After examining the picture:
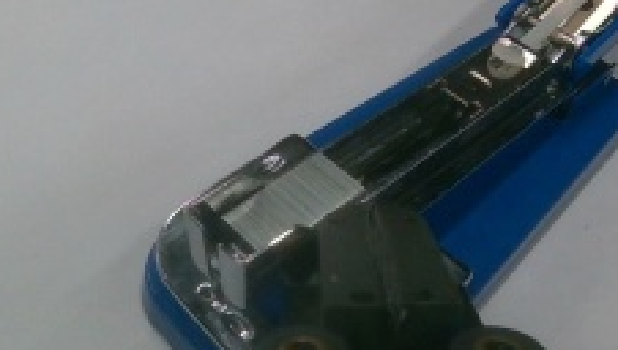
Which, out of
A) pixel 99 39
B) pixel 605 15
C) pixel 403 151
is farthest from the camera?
pixel 99 39

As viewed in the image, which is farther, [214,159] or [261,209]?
[214,159]

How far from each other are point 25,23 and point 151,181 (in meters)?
0.081

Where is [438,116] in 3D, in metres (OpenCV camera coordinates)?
(0.027, -0.012, 0.124)

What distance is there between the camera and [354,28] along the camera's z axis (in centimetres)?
19.4

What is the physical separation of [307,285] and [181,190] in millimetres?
67

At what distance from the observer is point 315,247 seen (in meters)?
0.088

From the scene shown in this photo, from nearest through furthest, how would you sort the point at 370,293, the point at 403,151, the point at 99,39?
the point at 370,293
the point at 403,151
the point at 99,39

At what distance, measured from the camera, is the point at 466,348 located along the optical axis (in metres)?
0.068

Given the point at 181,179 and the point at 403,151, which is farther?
the point at 181,179

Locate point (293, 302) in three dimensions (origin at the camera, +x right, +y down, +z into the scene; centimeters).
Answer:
(-0.2, 2.0, 9.0)

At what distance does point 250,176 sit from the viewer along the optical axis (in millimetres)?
105

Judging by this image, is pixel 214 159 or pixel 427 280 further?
pixel 214 159

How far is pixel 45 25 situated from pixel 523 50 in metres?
0.143

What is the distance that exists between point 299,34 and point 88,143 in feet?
0.243

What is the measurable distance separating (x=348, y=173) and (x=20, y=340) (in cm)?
7.9

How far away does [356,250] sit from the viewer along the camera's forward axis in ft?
0.276

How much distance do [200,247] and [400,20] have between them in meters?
0.126

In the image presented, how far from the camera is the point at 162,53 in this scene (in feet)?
0.599

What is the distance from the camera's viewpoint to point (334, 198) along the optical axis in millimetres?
91

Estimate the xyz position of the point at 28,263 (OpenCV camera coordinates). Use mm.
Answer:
(-64, 20, 133)

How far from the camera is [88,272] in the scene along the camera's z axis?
0.132 m

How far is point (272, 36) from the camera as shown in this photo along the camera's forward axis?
190mm
